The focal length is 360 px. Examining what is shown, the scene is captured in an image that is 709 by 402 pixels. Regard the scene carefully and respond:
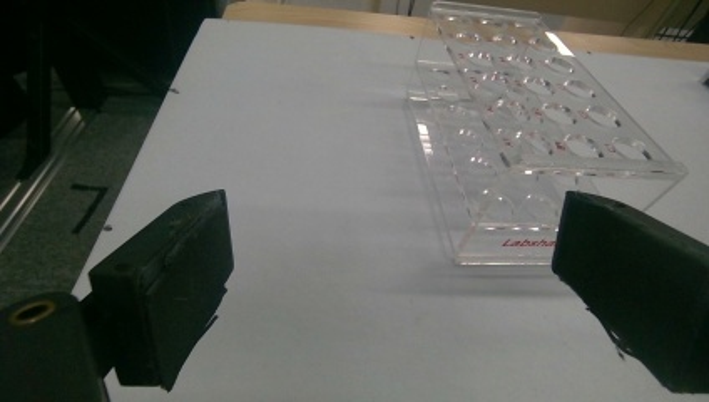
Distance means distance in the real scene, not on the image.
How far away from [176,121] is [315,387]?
7.50 inches

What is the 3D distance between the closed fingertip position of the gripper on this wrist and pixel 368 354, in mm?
78

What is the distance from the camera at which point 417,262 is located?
190mm

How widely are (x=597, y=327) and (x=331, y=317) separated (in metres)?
0.131

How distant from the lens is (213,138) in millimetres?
235

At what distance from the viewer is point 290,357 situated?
0.494 feet

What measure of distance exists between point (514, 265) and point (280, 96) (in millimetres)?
198

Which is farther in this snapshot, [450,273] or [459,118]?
[459,118]

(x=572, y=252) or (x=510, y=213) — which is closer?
(x=572, y=252)

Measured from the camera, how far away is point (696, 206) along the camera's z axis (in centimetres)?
24.7

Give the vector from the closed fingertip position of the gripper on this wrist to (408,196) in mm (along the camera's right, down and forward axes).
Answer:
(23, -5, 109)

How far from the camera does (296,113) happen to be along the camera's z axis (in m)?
0.263

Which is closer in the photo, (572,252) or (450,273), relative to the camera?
(572,252)

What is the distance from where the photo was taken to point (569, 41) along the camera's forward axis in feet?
1.518

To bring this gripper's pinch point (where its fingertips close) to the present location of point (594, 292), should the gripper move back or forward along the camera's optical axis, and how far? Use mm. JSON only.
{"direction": "back", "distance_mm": 28}

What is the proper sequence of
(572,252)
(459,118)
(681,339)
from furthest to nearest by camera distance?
(459,118) > (572,252) > (681,339)

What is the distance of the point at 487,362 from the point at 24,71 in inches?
56.24

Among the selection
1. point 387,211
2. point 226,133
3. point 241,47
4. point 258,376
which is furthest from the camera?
point 241,47

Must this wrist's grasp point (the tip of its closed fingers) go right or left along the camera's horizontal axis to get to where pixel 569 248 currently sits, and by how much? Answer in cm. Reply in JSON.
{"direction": "right", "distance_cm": 4.5}

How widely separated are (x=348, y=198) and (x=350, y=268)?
0.156 feet

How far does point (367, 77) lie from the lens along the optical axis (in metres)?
0.305

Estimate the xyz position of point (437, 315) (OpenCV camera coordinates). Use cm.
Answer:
(3.9, 5.4, 17.2)

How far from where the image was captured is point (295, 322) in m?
0.161

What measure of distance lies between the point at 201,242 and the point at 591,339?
18.5 cm

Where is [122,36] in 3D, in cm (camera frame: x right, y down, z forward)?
(-74.0, -52.8, 115.1)

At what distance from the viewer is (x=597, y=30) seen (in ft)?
5.590

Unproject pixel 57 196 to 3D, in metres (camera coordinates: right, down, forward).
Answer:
(-0.835, -0.013, 1.012)
